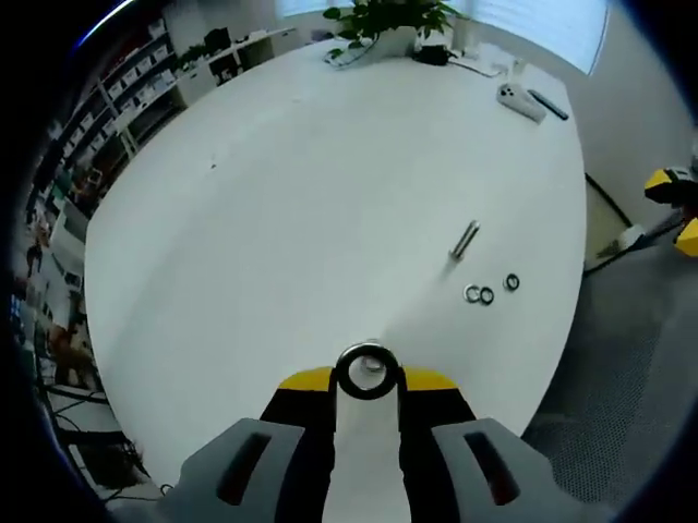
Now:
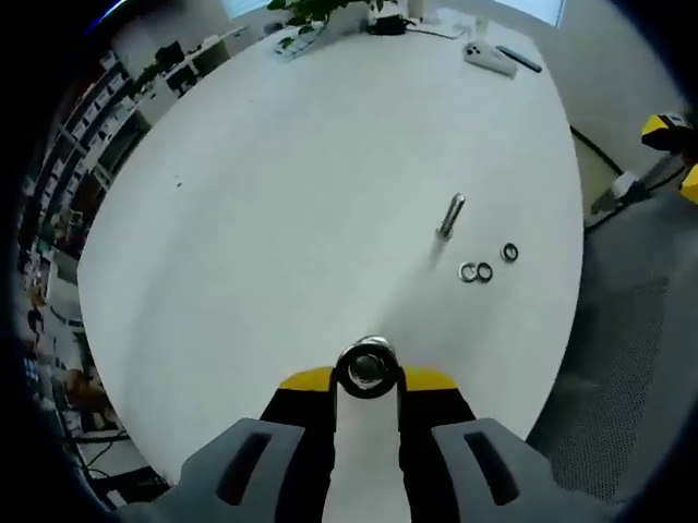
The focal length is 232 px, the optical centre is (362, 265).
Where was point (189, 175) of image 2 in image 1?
[220, 161]
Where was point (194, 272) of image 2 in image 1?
[212, 252]
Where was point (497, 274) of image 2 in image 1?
[498, 299]
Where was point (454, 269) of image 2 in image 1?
[460, 289]
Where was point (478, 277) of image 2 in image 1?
[480, 299]
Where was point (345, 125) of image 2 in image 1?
[378, 143]
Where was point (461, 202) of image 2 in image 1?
[476, 229]
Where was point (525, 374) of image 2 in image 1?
[512, 395]
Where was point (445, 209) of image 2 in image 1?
[461, 234]
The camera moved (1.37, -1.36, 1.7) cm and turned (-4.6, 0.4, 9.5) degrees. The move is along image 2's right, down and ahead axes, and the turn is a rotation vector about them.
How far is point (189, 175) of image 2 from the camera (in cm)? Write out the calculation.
In image 1: (220, 161)
Lens distortion: too large to triangulate
Depth ≈ 29.5 cm
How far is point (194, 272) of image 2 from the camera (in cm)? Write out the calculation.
In image 1: (212, 252)
Lens distortion: too large to triangulate
Depth ≈ 23.3 cm
